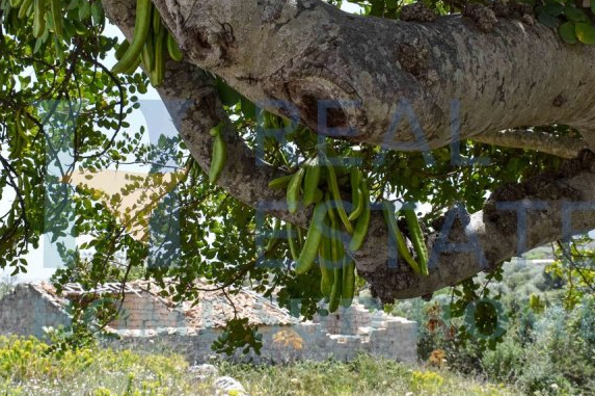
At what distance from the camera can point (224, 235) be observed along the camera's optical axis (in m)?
4.40

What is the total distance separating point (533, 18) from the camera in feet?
4.77

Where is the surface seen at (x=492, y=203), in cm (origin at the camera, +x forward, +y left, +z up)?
(178, -46, -1)

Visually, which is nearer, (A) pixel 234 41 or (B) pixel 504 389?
(A) pixel 234 41

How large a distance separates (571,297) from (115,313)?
3.45 meters

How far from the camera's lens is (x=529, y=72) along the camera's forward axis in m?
1.38

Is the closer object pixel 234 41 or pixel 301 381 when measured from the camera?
pixel 234 41

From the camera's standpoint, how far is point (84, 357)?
31.6 feet

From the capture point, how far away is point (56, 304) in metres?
13.3

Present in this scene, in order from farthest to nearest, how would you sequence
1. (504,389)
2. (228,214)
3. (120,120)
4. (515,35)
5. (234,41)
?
(504,389)
(228,214)
(120,120)
(515,35)
(234,41)

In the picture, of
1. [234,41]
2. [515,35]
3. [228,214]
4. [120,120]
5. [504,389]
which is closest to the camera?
[234,41]

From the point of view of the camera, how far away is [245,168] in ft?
5.14

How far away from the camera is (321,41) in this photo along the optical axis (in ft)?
3.70

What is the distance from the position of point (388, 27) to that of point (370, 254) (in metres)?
0.48

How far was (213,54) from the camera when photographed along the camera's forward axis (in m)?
1.13

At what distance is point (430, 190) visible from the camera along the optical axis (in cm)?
431

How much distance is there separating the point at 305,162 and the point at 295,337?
1250cm

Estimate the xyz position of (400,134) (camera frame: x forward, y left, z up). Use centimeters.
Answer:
(119, -16, 10)

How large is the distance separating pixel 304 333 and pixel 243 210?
10681 mm

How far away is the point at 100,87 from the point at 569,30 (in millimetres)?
3128

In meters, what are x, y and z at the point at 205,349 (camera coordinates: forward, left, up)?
(13.49, 1.66, -2.72)

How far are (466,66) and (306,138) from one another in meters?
1.86

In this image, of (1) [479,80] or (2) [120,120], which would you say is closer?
(1) [479,80]
